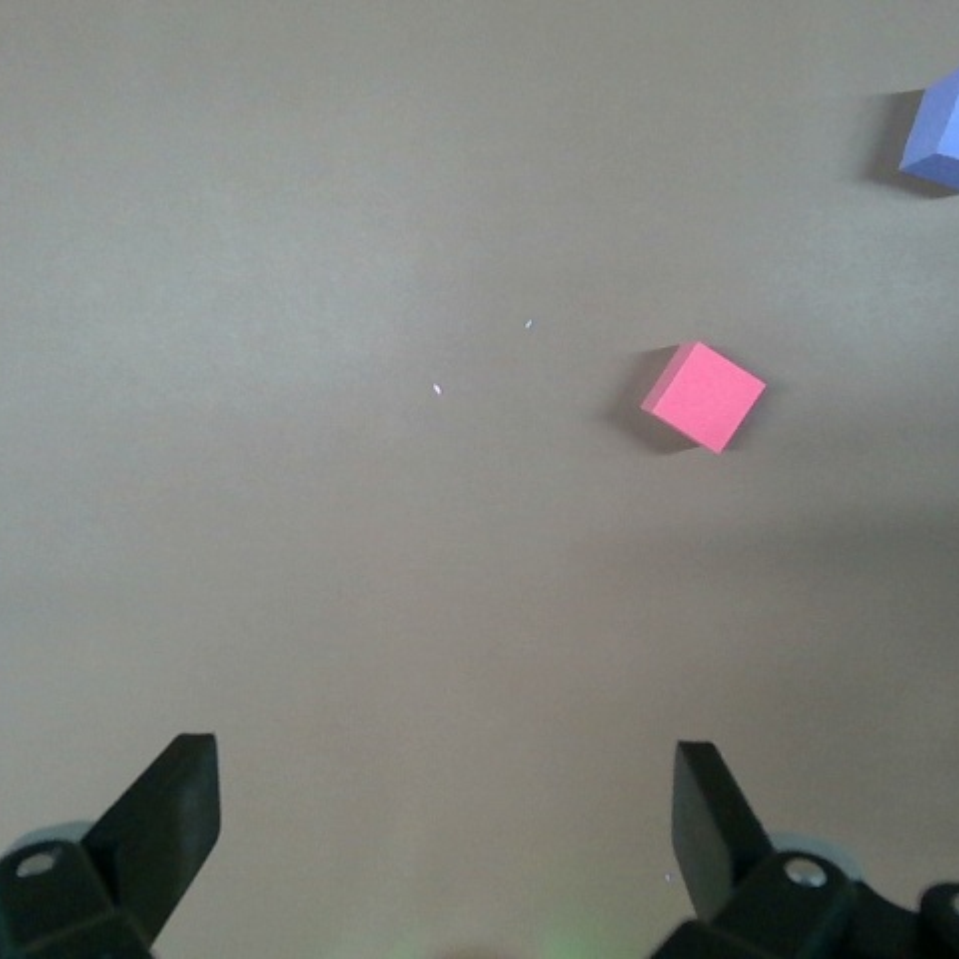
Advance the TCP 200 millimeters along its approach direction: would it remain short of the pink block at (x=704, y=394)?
Yes.

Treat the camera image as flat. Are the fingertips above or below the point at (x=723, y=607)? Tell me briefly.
The fingertips appear below the point at (x=723, y=607) in the camera image.

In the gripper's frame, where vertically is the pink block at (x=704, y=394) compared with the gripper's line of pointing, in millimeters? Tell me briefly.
Moving 95 millimeters up aligns it.

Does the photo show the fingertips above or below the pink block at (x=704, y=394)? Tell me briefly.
The fingertips appear below the pink block at (x=704, y=394) in the photo.

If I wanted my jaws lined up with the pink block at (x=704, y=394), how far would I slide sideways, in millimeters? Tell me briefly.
Around 160 millimeters to the right.

